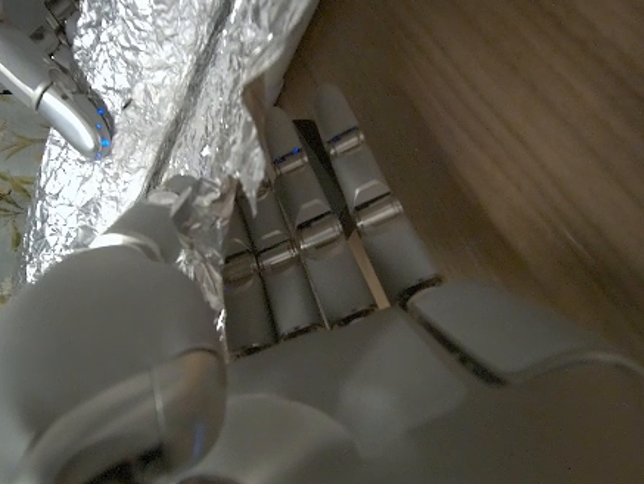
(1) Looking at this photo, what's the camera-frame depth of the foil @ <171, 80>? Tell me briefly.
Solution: Maybe 130 millimetres.
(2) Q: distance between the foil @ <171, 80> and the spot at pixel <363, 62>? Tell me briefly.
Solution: About 141 millimetres, straight-line.
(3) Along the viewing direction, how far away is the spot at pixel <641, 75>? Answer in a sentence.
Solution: That's 132 millimetres.
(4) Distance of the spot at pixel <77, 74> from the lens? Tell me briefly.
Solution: Around 136 millimetres.
